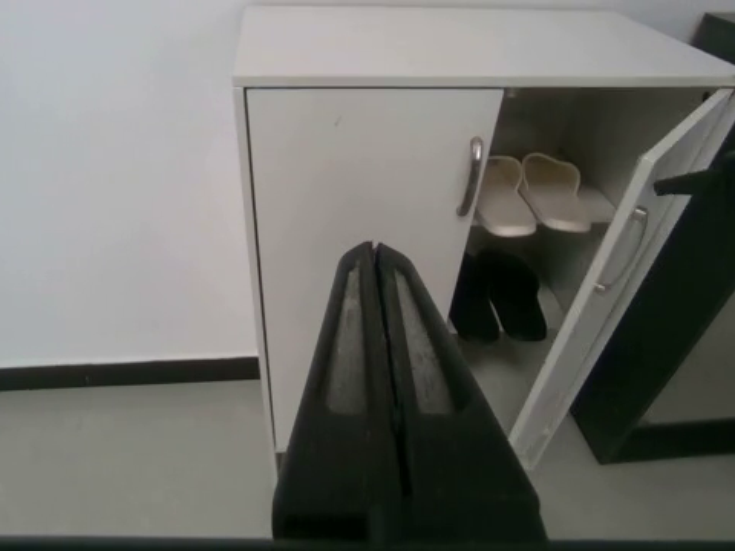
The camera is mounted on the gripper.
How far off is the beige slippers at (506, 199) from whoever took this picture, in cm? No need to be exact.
73
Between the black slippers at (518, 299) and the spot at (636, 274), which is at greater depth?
black slippers at (518, 299)
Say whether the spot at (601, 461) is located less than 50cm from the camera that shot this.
nope
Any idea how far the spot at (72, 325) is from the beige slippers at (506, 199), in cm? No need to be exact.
90
